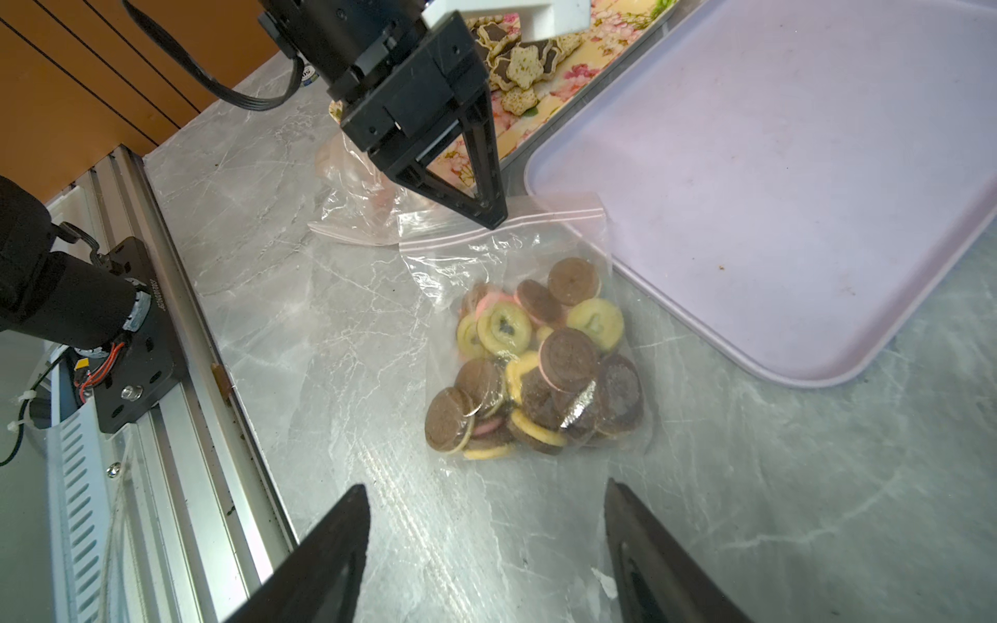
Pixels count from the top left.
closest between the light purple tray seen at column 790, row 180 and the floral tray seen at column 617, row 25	the light purple tray
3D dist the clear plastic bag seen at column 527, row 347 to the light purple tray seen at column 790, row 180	0.197 m
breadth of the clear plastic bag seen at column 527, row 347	0.126 m
